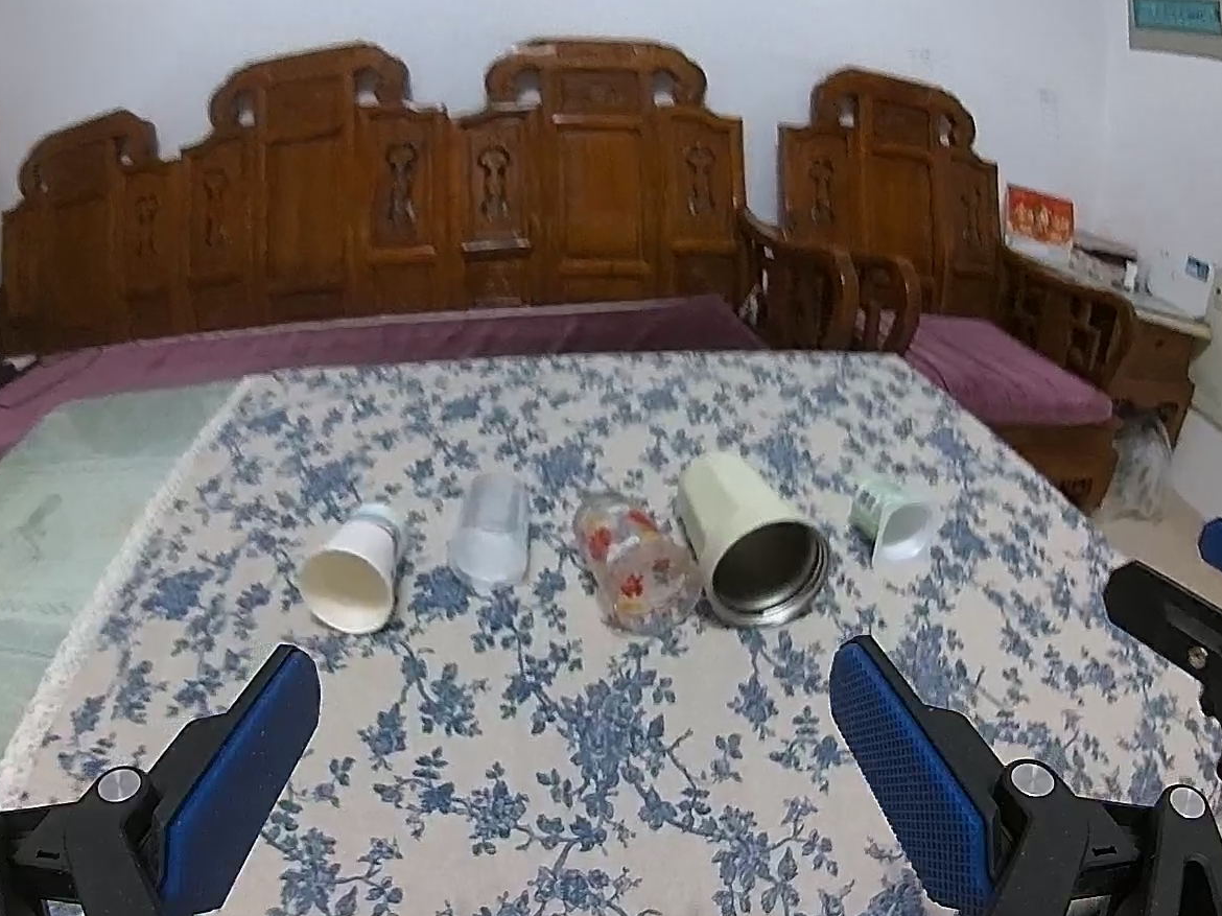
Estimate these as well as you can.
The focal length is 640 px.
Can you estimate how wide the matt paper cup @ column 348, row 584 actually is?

6.1 centimeters

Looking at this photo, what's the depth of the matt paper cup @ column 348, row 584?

41.9 centimeters

